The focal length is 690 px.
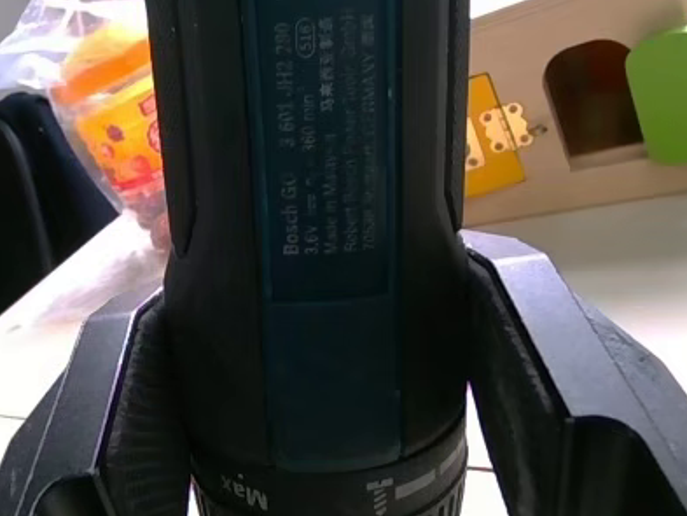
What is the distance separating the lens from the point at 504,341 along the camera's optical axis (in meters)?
0.07

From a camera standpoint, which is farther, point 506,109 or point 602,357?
point 506,109

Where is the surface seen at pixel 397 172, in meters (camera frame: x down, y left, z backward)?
(-0.008, -0.005, -0.069)

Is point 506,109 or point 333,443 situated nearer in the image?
point 333,443

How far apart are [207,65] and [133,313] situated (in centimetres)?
3.1

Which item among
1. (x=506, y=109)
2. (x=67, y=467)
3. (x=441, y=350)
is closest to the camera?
(x=67, y=467)

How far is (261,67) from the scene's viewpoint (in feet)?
0.21

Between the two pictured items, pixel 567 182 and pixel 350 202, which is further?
pixel 567 182

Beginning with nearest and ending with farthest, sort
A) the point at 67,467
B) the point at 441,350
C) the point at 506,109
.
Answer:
the point at 67,467 < the point at 441,350 < the point at 506,109

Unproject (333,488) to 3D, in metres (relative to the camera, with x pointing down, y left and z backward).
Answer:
(0.026, 0.001, -0.079)

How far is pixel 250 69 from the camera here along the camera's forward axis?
0.06 meters

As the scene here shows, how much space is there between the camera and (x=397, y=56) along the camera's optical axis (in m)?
0.07

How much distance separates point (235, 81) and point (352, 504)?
0.161 feet

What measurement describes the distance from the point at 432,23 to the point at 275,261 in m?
0.03

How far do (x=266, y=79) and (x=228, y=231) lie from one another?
16 mm

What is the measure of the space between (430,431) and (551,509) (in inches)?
0.75

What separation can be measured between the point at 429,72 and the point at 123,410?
0.145ft

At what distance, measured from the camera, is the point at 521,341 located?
0.07 m

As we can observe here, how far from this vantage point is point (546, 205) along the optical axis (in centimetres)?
33.1

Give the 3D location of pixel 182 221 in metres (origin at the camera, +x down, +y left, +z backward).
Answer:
(-0.004, 0.017, -0.072)

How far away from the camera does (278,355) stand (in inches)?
2.88

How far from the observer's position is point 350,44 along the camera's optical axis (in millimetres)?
64

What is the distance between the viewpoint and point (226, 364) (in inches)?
2.96
